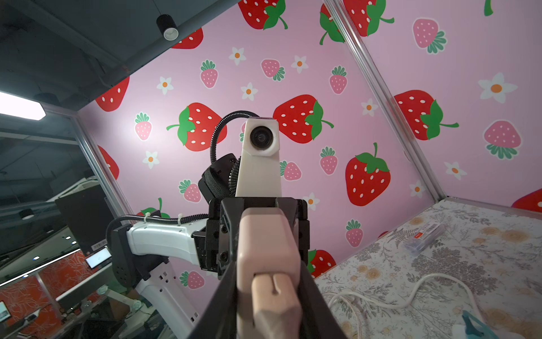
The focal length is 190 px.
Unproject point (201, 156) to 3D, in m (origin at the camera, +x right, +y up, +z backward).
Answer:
(-0.248, 0.031, -0.716)

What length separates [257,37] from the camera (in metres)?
0.71

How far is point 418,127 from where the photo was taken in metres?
0.64

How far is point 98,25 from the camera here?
73.63 inches

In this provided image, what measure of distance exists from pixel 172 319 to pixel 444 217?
0.76m

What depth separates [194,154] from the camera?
2.348ft

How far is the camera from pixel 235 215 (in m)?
0.14

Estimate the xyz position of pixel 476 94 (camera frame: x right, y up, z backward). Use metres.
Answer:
(0.494, 0.156, -0.448)

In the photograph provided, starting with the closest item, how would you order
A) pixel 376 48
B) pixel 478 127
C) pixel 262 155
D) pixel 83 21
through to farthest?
1. pixel 262 155
2. pixel 478 127
3. pixel 376 48
4. pixel 83 21

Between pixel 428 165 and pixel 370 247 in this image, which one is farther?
pixel 428 165

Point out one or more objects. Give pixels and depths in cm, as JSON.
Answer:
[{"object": "pink plug", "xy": [274, 296], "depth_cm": 6.3}, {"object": "pink adapter", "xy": [264, 234], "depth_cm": 8.2}]

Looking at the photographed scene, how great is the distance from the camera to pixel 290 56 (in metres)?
0.71

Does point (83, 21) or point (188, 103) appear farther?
point (83, 21)

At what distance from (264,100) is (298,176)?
0.29m

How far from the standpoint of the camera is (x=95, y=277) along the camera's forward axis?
2.500ft

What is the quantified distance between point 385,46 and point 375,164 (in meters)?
0.37

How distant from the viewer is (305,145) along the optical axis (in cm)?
71.3

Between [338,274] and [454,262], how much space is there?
290 millimetres
